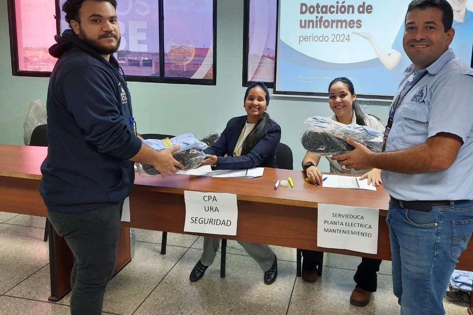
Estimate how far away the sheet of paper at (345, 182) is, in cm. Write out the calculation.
Opposite edges: (322, 182), (375, 186)
Physical span: about 28.3 cm
Span in pixels = sqrt((375 - 322)^2 + (186 - 182)^2) = 53 px
Focal length: about 340 px
Depth = focal length * physical span / span in pixels = 340 * 28.3 / 53 = 181.5 cm
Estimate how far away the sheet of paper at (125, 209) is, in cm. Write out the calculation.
Opposite edges: (126, 197), (126, 222)
Physical span: about 12.4 cm
Span in pixels = 222 - 197 = 25 px
Depth = focal length * physical span / span in pixels = 340 * 12.4 / 25 = 168.6 cm
